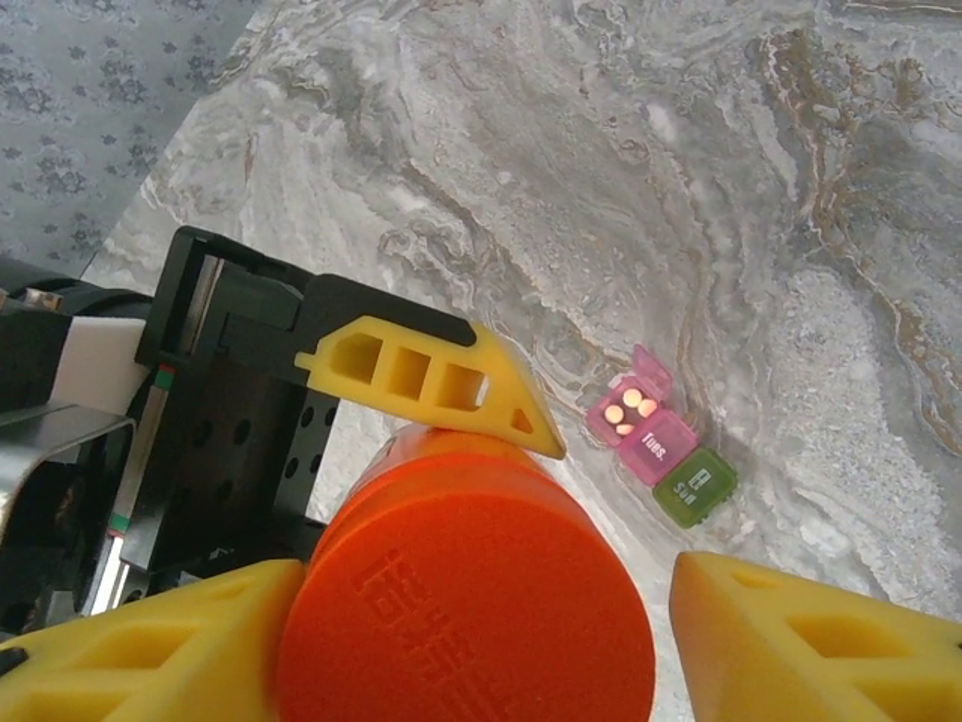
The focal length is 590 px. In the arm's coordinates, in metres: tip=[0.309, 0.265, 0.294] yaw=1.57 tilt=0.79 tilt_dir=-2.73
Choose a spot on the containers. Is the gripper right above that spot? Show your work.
Containers: pixel (662, 448)
Where the gripper would land: (489, 584)
Error right in the image ~ 0.004 m
Error up in the image ~ 0.047 m
Image right, in the arm's axes = (cos(yaw), sin(yaw)) = (cos(1.57), sin(1.57)) = (0.001, 1.000)
Image up, in the arm's axes = (-sin(yaw), cos(yaw)) = (-1.000, 0.001)
Move = error right * image right + error up * image up = 0.004 * (0.001, 1.000) + 0.047 * (-1.000, 0.001) = (-0.047, 0.004) m
Target = tip + move = (0.309, 0.265) + (-0.047, 0.004) = (0.262, 0.269) m
Length of the move = sqrt((-0.047)**2 + 0.004**2) = 0.047 m
Lined up (within 0.02 m)? 0.047 >= 0.02, so no
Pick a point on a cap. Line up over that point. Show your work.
Cap: pixel (466, 602)
Where the gripper would land: (489, 584)
Error right in the image ~ 0.005 m, after correcting for the viewing angle (in raw pixels, the point is left of the landing spot)
Error up in the image ~ -0.001 m
Image right, in the arm's axes = (cos(yaw), sin(yaw)) = (cos(1.57), sin(1.57)) = (0.001, 1.000)
Image up, in the arm's axes = (-sin(yaw), cos(yaw)) = (-1.000, 0.001)
Move = error right * image right + error up * image up = 0.005 * (0.001, 1.000) + (-0.001) * (-1.000, 0.001) = (0.001, 0.005) m
Target = tip + move = (0.309, 0.265) + (0.001, 0.005) = (0.310, 0.270) m
Length of the move = sqrt(0.001**2 + 0.005**2) = 0.005 m
Lined up before moving (within 0.02 m)? 0.005 < 0.02, so yes
